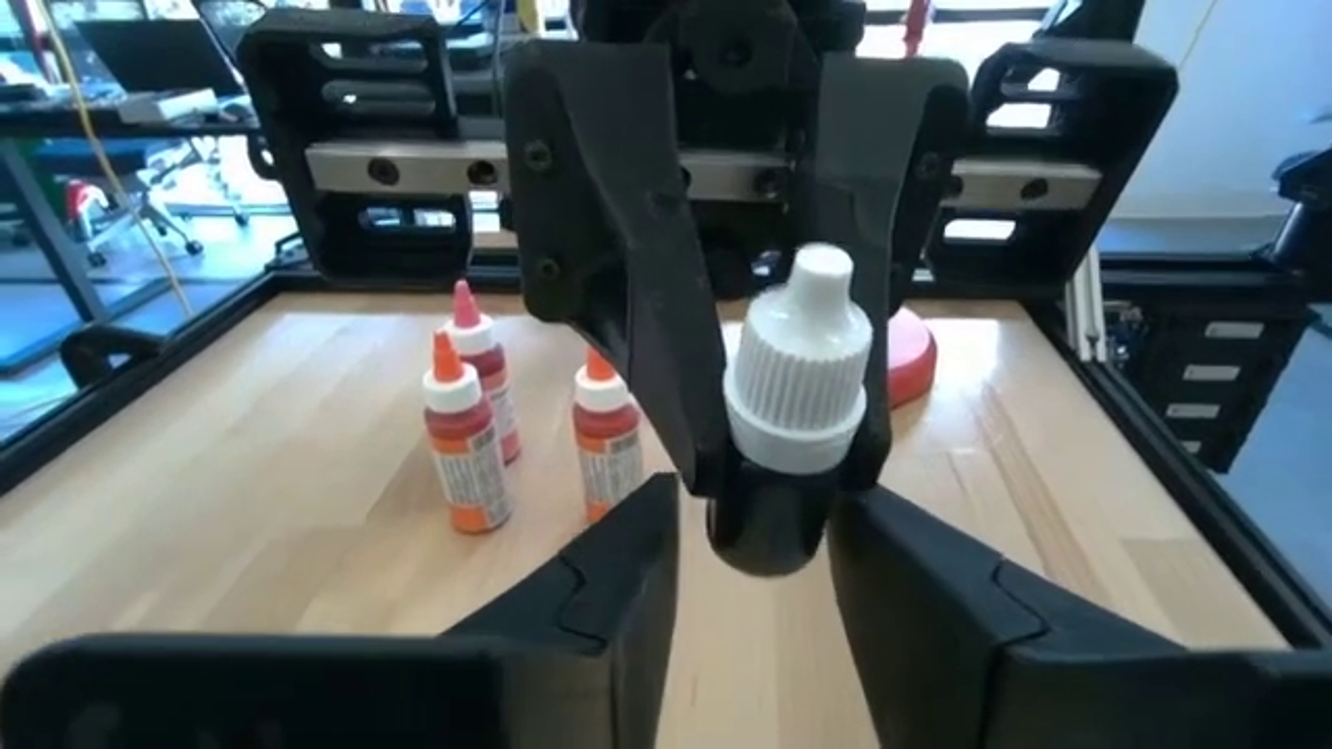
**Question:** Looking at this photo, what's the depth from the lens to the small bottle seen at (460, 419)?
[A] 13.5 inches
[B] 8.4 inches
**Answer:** A

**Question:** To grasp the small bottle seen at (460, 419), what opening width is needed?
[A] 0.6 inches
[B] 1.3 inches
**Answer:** B

